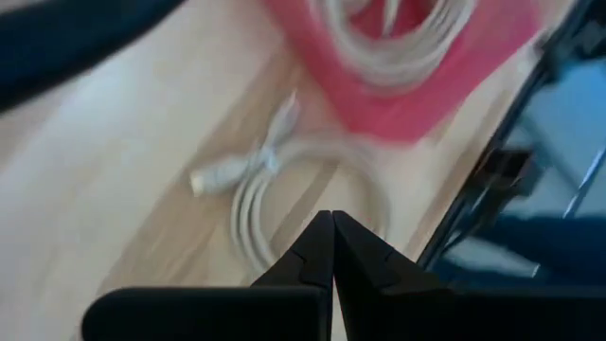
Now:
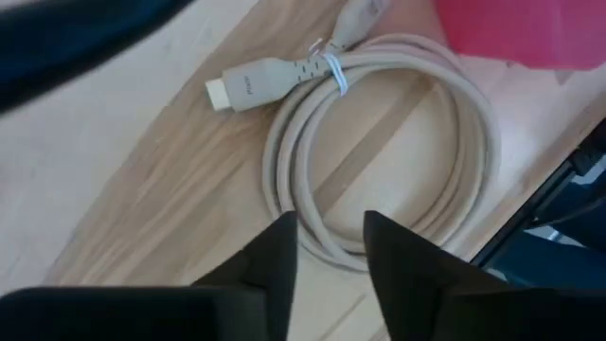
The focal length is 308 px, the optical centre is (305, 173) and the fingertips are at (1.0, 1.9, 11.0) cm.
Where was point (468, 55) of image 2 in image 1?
[362, 138]
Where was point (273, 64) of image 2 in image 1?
[229, 160]
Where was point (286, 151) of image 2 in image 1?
[245, 210]
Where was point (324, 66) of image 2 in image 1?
[262, 157]
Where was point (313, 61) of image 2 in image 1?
[255, 153]
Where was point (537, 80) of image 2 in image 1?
[416, 148]
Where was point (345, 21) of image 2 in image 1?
[276, 124]
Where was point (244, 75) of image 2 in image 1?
[212, 170]
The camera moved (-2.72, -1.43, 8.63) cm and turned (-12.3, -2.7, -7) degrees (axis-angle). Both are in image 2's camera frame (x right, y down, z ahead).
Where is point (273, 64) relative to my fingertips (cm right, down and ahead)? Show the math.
Match in image 1: (229, 160)
Lens distortion: small
Without the rotation = (229, 160) rotated by (12.3, 2.7, 7) degrees = (248, 84)
Shift in x = 248 - 273 = -25 px
Pixels from centre = 248 - 305 = -57 px
Depth = (focal length * move right - pixels from centre * move ahead) / shift = (308 * (-2.72) - (-57) * 8.63) / (-25) = (-837.76 - (-491.91)) / (-25) = -345.85 / (-25) = 13.8 cm
Right of the camera = (x - centre x) * depth / focal length = (273 - 305) * 13.8 / 308 = -1.4 cm
Down from the camera = (y - centre y) * depth / focal length = (64 - 173) * 13.8 / 308 = -4.9 cm
From the fingertips = (right, down, depth) - fingertips = (-1.4, -4.9, 13.8) - (1.0, 1.9, 11.0) = (-2.4, -6.8, 2.8) cm
Would the fingertips close on that exact spot? no
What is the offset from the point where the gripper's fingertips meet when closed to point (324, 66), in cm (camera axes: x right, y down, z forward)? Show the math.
Match in image 1: (262, 157)
Lens distortion: small
Without the rotation = (262, 157) rotated by (12.3, 2.7, 7) degrees = (282, 85)
Shift in x = 282 - 324 = -42 px
Pixels from centre = 282 - 305 = -23 px
Depth = (focal length * move right - pixels from centre * move ahead) / shift = (308 * (-2.72) - (-23) * 8.63) / (-42) = (-837.76 - (-198.49)) / (-42) = -639.27 / (-42) = 15.2 cm
Right of the camera = (x - centre x) * depth / focal length = (324 - 305) * 15.2 / 308 = 0.9 cm
Down from the camera = (y - centre y) * depth / focal length = (66 - 173) * 15.2 / 308 = -5.3 cm
From the fingertips = (right, down, depth) - fingertips = (0.9, -5.3, 15.2) - (1.0, 1.9, 11.0) = (-0.1, -7.2, 4.2) cm
Would the fingertips close on that exact spot? no
